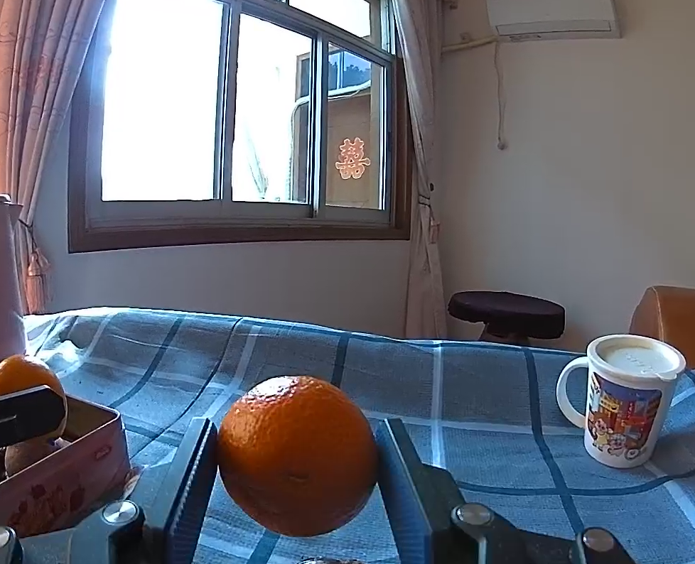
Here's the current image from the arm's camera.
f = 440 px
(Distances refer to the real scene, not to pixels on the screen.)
Question: Kindly provide the distance between the point at 561,69 and the point at 411,488.
Answer: about 2.70 metres

Question: Estimate the camera's range to the point at 411,488.
Answer: about 0.09 metres

Question: Estimate depth: the point at 587,273.
Answer: about 2.16 metres

Question: distance camera the point at 489,501
Answer: about 0.28 metres

Question: How do the point at 561,69 and the point at 255,13 compare, which is closer to the camera?
Answer: the point at 255,13

Question: between the point at 391,161 and the point at 353,489 which is further from camera
Answer: the point at 391,161

